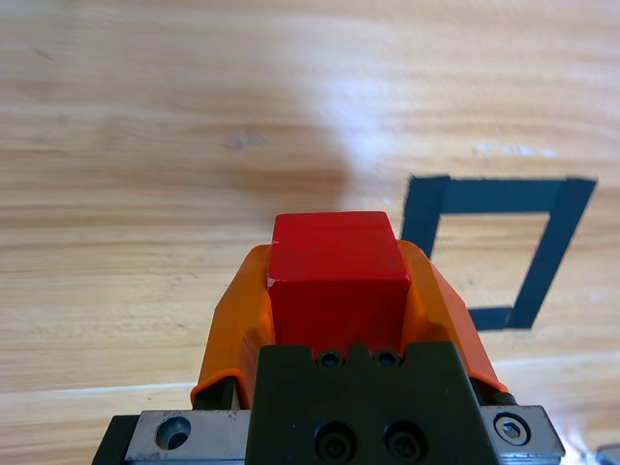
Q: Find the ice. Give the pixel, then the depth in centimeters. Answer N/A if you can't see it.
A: N/A
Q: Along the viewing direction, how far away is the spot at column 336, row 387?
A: 7.0 centimeters
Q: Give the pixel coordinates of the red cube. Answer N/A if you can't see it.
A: column 336, row 283
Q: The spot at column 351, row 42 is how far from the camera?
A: 14.8 centimeters
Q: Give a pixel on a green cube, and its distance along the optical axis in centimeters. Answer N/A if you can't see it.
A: N/A
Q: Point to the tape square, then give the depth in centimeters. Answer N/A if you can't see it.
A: column 499, row 250, 20.8 centimeters
